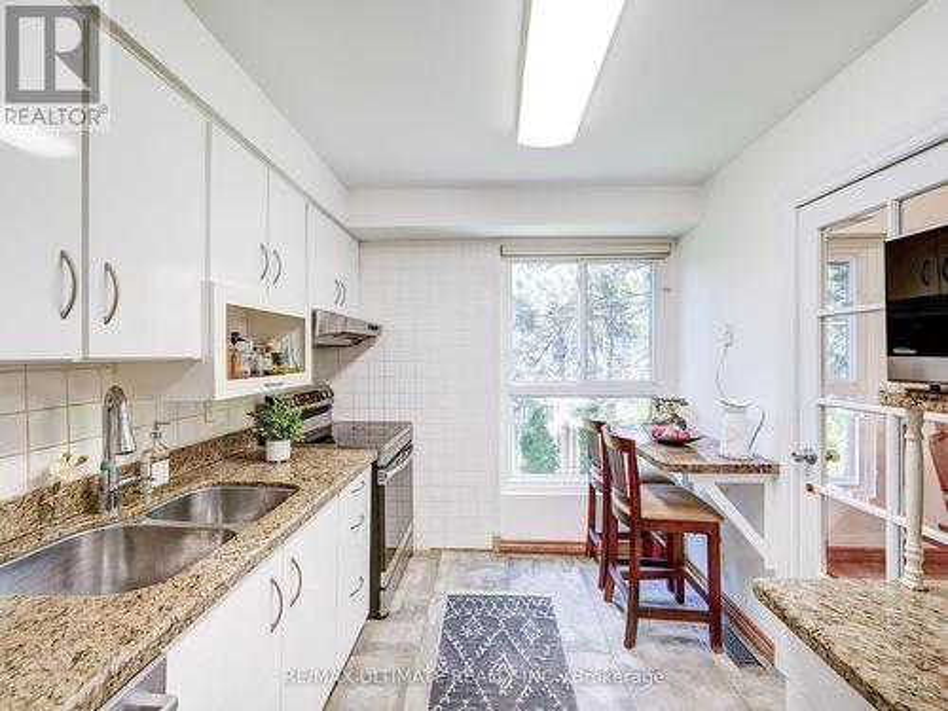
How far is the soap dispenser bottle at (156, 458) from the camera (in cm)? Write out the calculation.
Opposite edges: (153, 422), (156, 488)
True size ≈ 23.3 cm
Size in pixels = sqrt((156 - 153)^2 + (488 - 422)^2) = 66 px
Focal length ≈ 480 px
Distance from the camera = focal length * true size / size in pixels = 480 * 23.3 / 66 = 169.5 cm
